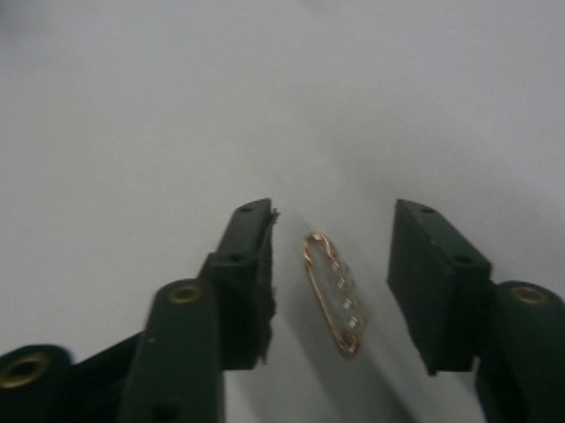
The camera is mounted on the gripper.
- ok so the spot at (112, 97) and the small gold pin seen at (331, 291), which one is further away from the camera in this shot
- Between the spot at (112, 97) and the small gold pin seen at (331, 291), the one lying at greater depth is the spot at (112, 97).
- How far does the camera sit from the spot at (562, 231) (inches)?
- From the lens, the spot at (562, 231) is about 4.6 inches away.
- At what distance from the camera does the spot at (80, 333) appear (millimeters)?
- From the viewpoint of this photo, the spot at (80, 333) is 122 millimeters away.
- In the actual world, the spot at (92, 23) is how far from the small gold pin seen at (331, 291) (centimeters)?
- The spot at (92, 23) and the small gold pin seen at (331, 291) are 18.6 centimeters apart.
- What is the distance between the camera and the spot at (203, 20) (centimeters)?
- From the viewpoint of this photo, the spot at (203, 20) is 18.9 centimeters away.
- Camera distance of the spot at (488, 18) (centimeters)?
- Relative to the camera, the spot at (488, 18) sits at a depth of 16.3 centimeters.
